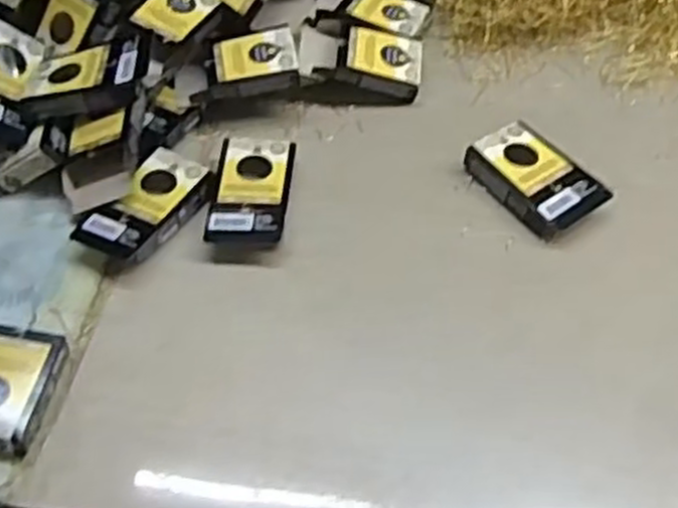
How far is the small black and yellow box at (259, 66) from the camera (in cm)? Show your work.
Endpoints: (211, 62), (298, 62)
Physical size ≈ 6.8 cm
Apparent size = 298 - 211 = 87 px
Focal length ≈ 810 px
Depth = focal length × physical size / apparent size = 810 × 6.8 / 87 = 63.3 cm
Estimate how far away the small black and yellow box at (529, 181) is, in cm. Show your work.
Endpoints: (483, 136), (581, 220)
Physical size ≈ 9.4 cm
Apparent size = √((581 - 483)² + (220 - 136)²) = 129 px
Depth = focal length × physical size / apparent size = 810 × 9.4 / 129 = 59.0 cm
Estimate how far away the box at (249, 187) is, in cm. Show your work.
Endpoints: (261, 140), (244, 248)
Physical size ≈ 7.8 cm
Apparent size = √((261 - 244)² + (248 - 140)²) = 109 px
Depth = focal length × physical size / apparent size = 810 × 7.8 / 109 = 58.0 cm
